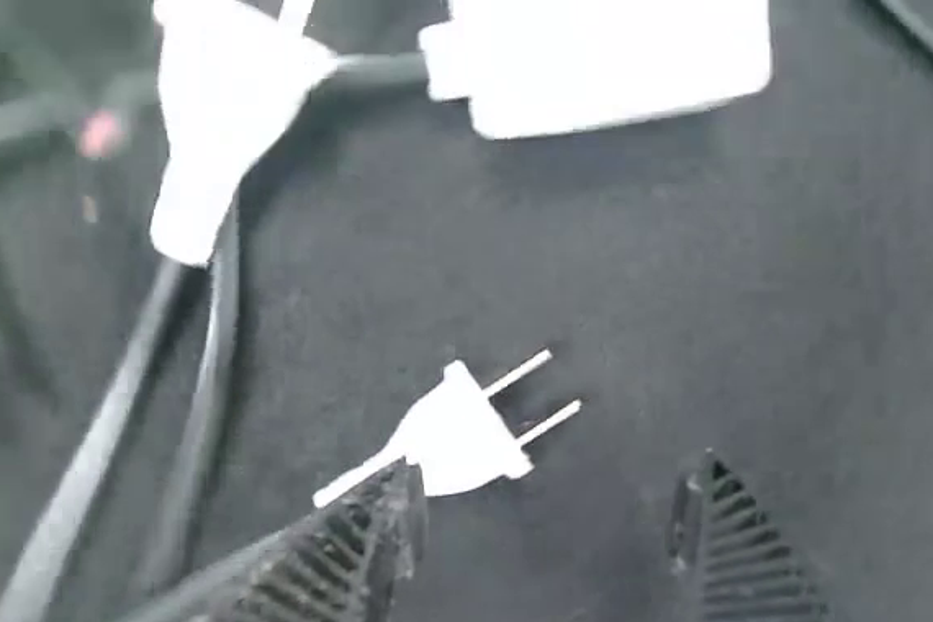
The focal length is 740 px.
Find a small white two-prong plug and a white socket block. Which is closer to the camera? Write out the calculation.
Small white two-prong plug: pixel (464, 434), depth ≈ 15.1 cm
White socket block: pixel (599, 66), depth ≈ 12.8 cm
Depths: 12.8 < 15.1
Closer to the camera: white socket block
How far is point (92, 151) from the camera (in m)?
0.13
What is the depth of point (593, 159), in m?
0.15
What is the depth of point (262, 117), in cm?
12.2
